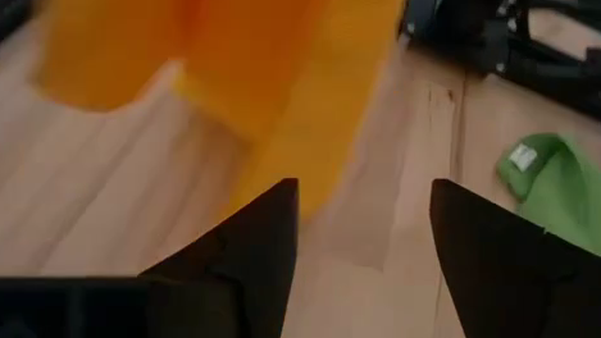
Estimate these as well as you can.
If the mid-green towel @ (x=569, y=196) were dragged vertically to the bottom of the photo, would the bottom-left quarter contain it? no
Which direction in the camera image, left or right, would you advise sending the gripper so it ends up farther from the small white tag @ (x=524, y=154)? left
